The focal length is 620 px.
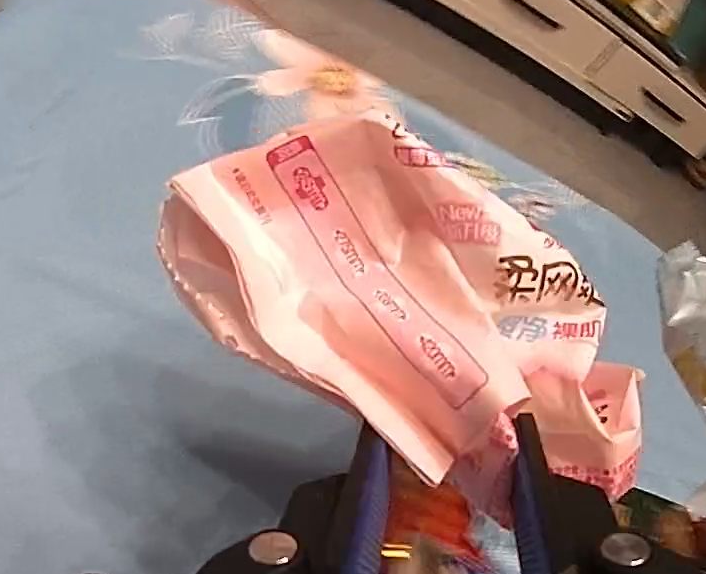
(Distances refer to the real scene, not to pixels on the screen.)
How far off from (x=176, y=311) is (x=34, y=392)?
0.071 meters

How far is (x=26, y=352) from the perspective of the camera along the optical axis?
0.655 ft

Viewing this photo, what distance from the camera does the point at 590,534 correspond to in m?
0.079

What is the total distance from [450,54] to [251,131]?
57.88 inches

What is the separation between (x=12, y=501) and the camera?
0.549 feet

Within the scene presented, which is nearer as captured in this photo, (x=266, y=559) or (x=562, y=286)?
(x=266, y=559)

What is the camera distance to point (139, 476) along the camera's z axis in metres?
0.196

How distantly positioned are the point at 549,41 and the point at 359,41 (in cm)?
65.6

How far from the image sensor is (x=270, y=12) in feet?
4.237

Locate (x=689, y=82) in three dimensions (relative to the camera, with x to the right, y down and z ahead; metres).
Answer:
(1.130, -0.709, 1.786)

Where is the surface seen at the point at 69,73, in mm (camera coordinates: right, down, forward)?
(-153, -110, 287)

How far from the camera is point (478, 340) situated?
0.391ft

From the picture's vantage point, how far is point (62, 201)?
0.799 feet

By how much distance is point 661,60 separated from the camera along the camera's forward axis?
1700 millimetres

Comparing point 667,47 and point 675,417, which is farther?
point 667,47

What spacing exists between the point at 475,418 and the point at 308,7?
147.0 cm

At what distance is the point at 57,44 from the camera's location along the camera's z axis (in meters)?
0.294

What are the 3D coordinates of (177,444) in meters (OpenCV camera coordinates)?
(-0.064, 0.056, 0.211)

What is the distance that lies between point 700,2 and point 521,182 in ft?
6.434

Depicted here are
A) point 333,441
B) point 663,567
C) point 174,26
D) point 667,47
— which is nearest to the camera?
point 663,567

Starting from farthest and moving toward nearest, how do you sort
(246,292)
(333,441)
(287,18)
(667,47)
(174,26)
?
(667,47), (287,18), (174,26), (333,441), (246,292)

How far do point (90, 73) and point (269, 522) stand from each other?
241mm

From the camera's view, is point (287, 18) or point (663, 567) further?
point (287, 18)
